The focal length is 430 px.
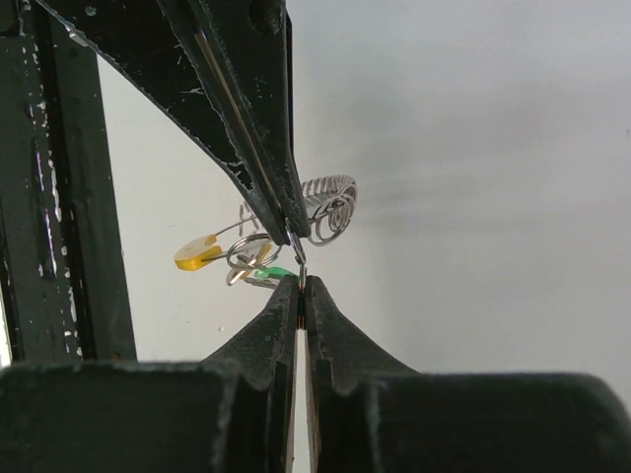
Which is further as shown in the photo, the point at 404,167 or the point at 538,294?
the point at 538,294

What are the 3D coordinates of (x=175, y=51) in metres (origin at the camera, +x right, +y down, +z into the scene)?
(-0.032, -0.042, 0.096)

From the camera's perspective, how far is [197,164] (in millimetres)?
349

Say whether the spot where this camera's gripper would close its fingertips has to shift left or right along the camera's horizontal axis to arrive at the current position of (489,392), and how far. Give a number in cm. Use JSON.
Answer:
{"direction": "right", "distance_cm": 1.9}

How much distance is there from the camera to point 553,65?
0.437m

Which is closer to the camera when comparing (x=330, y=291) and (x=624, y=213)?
(x=330, y=291)

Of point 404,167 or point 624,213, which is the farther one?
point 624,213

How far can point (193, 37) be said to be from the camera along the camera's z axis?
94 millimetres

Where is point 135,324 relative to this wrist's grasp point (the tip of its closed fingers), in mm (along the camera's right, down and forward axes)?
(-141, 55, 191)

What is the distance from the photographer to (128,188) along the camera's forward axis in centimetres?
33.6

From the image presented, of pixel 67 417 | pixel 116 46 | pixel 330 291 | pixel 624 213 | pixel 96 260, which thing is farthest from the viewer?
pixel 624 213

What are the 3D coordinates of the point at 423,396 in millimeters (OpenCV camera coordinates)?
(8, 12, 33)

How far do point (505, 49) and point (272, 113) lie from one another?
1.304ft

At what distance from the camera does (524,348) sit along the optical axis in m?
0.440

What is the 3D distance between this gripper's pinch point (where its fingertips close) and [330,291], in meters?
0.236

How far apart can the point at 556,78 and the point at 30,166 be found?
0.494m

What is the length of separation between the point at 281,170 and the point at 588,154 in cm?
44.7

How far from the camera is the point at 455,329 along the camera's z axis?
0.418 meters

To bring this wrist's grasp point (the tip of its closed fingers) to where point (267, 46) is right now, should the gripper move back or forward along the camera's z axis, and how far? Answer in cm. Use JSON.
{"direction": "back", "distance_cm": 4.9}

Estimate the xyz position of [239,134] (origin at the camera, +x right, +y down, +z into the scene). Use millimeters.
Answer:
(-21, -28, 115)

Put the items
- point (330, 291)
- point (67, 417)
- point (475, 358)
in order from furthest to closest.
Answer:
1. point (475, 358)
2. point (330, 291)
3. point (67, 417)

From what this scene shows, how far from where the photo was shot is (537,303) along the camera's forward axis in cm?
44.2

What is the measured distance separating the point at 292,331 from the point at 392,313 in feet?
1.038

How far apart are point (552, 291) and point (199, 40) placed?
45.7cm

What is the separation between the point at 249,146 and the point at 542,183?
40.9 centimetres

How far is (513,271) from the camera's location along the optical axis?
0.433 meters

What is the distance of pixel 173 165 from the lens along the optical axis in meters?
0.344
